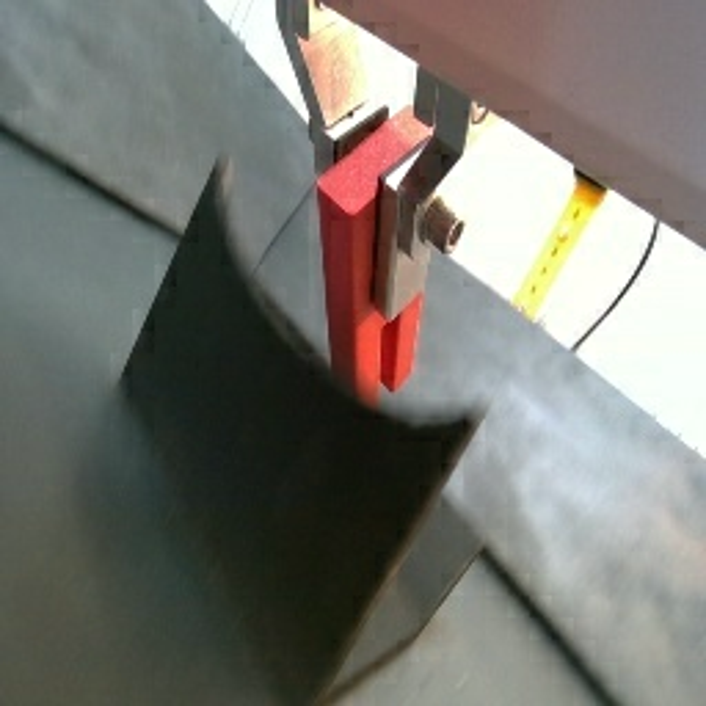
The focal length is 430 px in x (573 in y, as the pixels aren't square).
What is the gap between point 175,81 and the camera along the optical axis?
39.7 cm

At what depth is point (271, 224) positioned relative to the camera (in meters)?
0.50

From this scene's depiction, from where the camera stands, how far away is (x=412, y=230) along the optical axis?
0.11 meters

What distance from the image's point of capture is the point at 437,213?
10.7 centimetres

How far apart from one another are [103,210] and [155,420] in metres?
0.21

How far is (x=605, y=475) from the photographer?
0.34 meters

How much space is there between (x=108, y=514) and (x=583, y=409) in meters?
0.37

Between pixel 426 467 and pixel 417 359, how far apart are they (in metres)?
0.30

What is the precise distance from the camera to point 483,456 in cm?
34.2

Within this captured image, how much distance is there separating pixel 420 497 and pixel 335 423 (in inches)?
1.08

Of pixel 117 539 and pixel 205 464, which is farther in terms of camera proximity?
pixel 205 464

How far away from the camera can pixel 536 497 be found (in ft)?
1.06

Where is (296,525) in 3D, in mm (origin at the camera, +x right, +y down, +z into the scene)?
(-13, 35, 118)

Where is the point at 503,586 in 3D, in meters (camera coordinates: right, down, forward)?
(0.108, 0.117, 0.292)

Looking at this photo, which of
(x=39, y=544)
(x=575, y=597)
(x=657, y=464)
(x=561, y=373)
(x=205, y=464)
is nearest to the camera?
(x=39, y=544)

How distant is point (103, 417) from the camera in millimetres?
145

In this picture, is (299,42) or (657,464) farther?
(657,464)

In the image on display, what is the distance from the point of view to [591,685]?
25.9 cm

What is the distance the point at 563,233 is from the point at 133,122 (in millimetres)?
452

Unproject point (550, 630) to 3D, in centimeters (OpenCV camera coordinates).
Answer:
(13.2, 13.2, 27.5)

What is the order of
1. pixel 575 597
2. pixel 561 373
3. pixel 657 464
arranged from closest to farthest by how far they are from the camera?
pixel 575 597 → pixel 657 464 → pixel 561 373

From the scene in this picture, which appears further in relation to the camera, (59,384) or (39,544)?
(59,384)

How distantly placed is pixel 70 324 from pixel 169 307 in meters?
0.05
